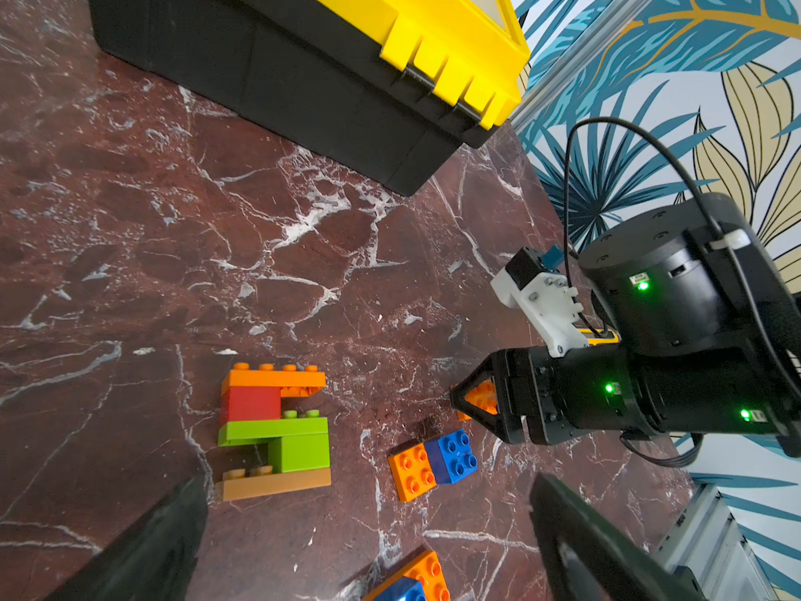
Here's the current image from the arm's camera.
the depth at the small blue lego brick @ column 453, row 462? I need it in centimeters.
Around 26.7cm.

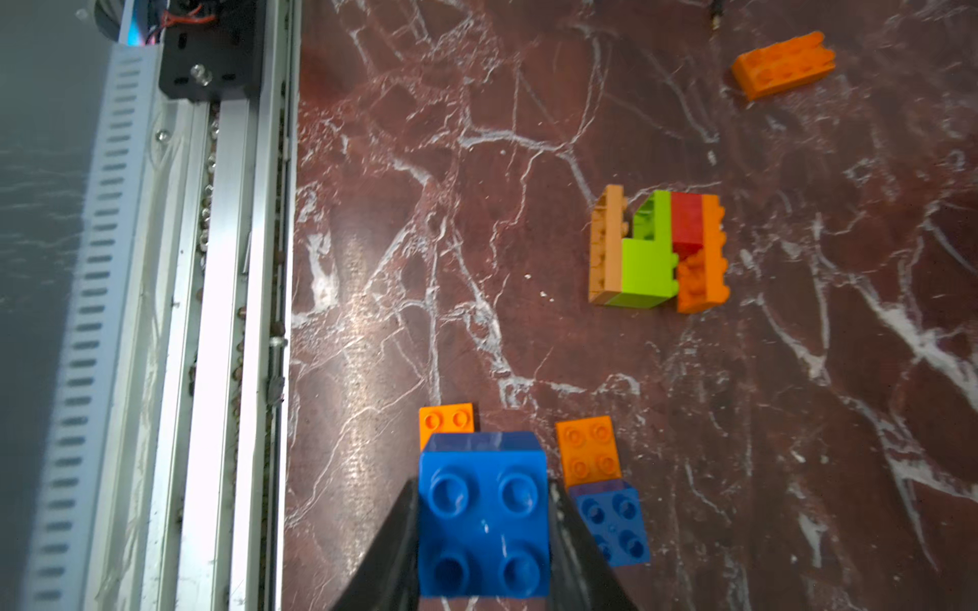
the depth at the lego @ column 779, row 66? I need it in centimeters.
Around 25.6cm.

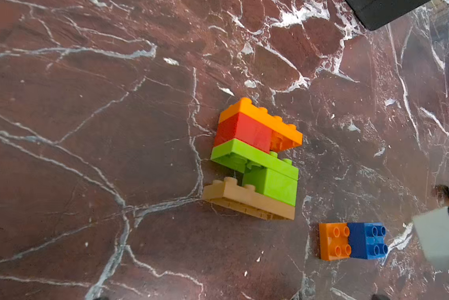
the depth at the small blue lego brick @ column 367, row 233? I need it in centimeters.
Around 25.5cm.

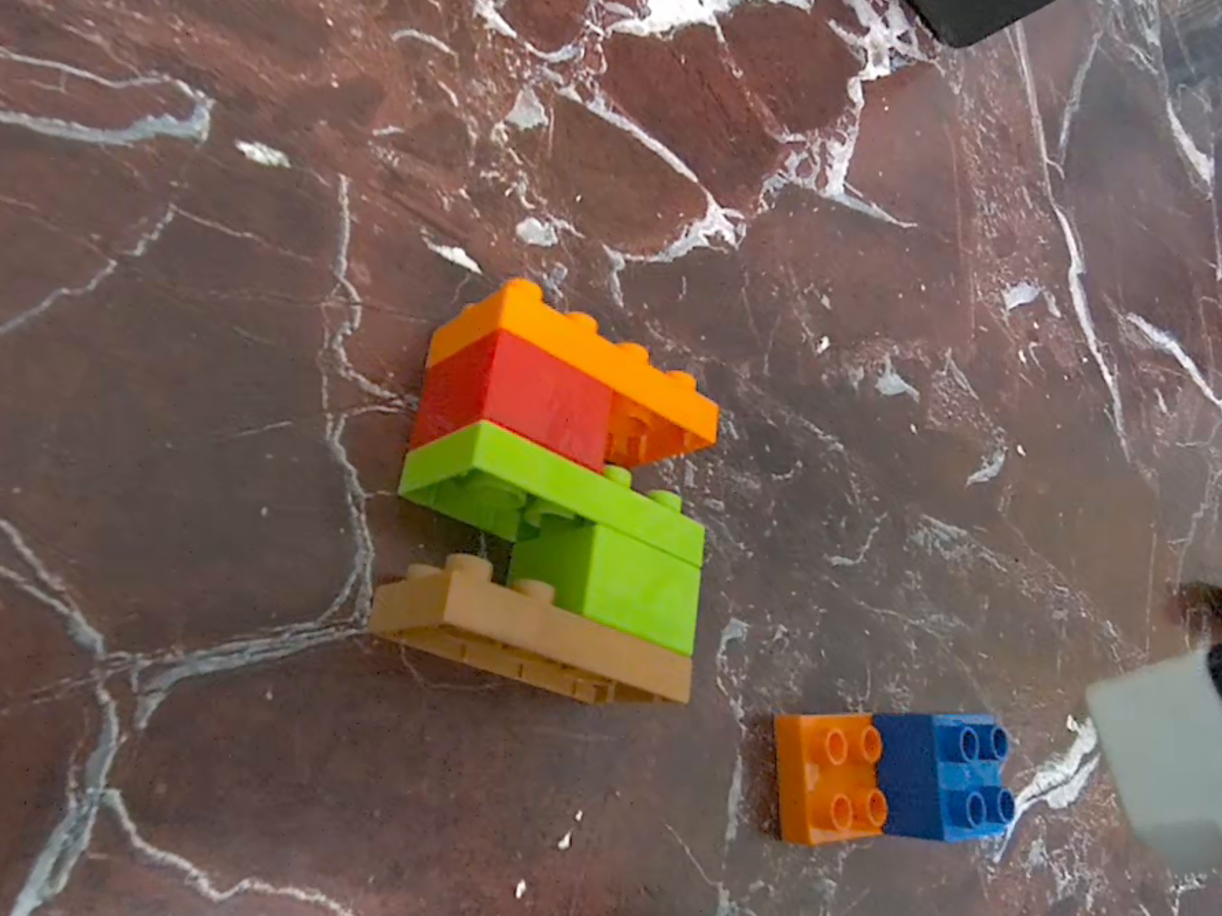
the depth at the small blue lego brick @ column 938, row 754? I need it in centimeters.
Around 25.4cm.

